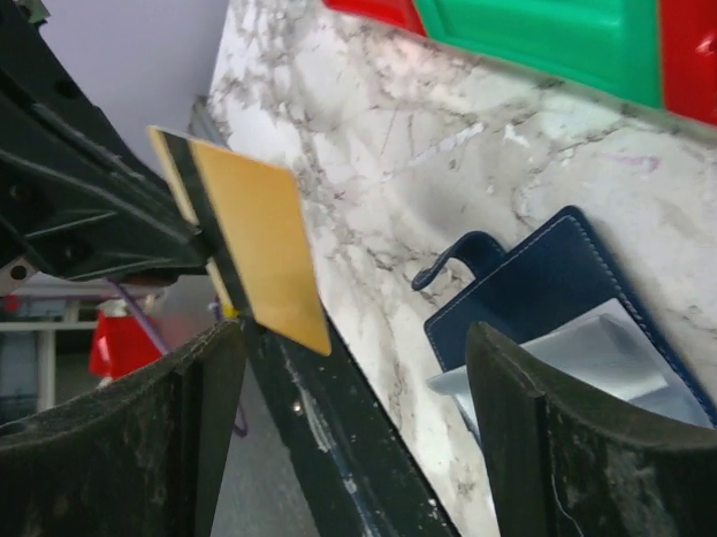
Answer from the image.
* **the card holder at pixel x=525, y=290 vs the gold card at pixel x=260, y=247 nearest fingers:** gold card
